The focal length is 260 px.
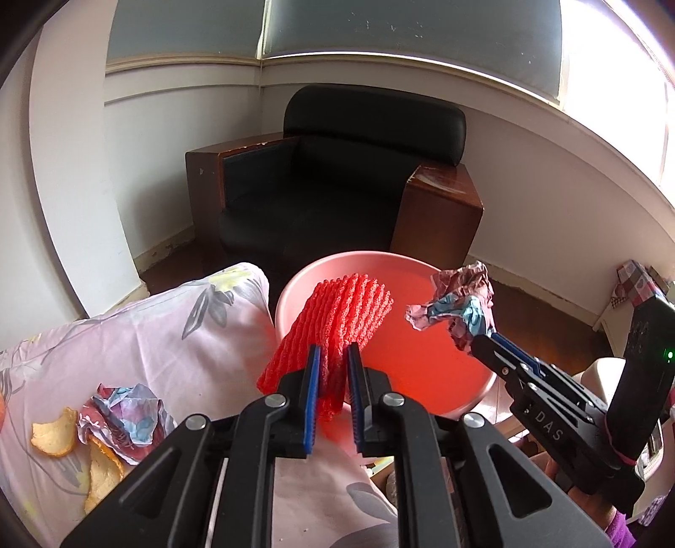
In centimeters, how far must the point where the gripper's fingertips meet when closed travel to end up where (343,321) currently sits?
1.8

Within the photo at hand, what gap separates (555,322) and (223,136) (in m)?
2.091

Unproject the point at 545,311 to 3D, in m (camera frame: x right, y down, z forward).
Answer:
(1.180, 0.141, 1.104)

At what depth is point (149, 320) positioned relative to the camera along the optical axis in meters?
0.231

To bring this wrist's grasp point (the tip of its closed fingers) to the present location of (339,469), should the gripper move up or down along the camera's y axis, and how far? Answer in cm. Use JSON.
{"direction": "down", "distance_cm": 9.6}

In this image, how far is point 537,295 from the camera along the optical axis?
1.166 metres

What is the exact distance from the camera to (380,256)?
323 millimetres

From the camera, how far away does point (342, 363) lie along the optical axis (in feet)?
0.389

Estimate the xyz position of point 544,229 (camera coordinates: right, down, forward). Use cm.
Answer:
(104.9, -28.3, 97.3)

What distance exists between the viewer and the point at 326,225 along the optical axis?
2.399 feet

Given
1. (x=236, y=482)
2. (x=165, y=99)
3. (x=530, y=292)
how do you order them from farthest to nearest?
(x=530, y=292) > (x=165, y=99) > (x=236, y=482)

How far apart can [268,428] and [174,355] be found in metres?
0.209

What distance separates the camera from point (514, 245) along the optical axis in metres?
1.108

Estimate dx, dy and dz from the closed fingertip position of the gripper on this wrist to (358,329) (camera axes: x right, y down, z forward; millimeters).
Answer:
(13, -11, 8)

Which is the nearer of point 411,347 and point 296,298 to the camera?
point 296,298

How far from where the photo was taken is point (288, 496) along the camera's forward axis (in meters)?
0.137

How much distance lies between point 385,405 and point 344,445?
0.131 metres

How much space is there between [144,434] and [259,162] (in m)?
0.901

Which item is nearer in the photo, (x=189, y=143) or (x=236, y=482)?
(x=236, y=482)

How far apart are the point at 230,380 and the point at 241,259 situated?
0.635 metres

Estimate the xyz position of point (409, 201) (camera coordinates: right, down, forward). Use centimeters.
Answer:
(15.7, -18.3, 52.3)

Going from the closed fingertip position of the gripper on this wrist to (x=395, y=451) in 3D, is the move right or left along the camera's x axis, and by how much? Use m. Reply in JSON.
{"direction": "right", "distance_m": 0.018}

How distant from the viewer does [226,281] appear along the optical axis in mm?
281

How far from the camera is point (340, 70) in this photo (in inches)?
37.04

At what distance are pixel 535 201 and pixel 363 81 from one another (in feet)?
3.279

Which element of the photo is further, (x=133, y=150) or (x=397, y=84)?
(x=397, y=84)

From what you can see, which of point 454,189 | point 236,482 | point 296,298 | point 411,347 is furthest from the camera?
point 454,189
